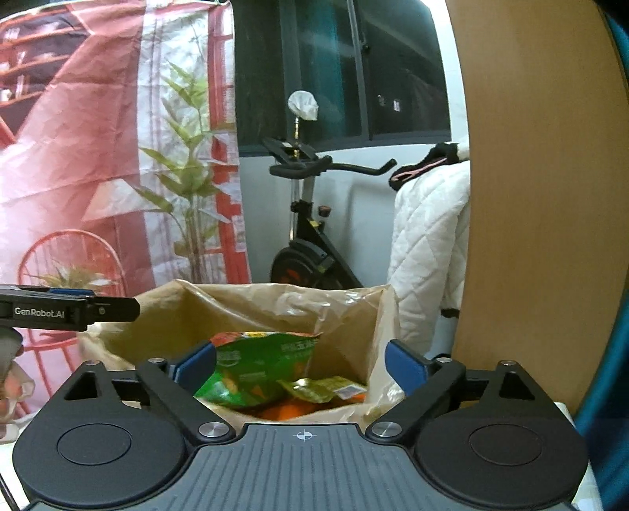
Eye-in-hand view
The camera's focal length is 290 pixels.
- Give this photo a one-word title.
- Snacks
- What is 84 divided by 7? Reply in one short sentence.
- 84 divided by 7 is 12.
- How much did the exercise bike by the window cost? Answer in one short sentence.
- I can't tell what the bike cost from a photo.
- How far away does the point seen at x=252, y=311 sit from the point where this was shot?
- 38.9 cm
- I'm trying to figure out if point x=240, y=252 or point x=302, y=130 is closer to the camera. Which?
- point x=240, y=252
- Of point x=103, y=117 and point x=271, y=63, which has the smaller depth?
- point x=103, y=117
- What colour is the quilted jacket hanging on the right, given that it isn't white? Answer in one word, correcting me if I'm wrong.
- White
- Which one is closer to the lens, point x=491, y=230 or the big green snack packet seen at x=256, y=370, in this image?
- the big green snack packet seen at x=256, y=370
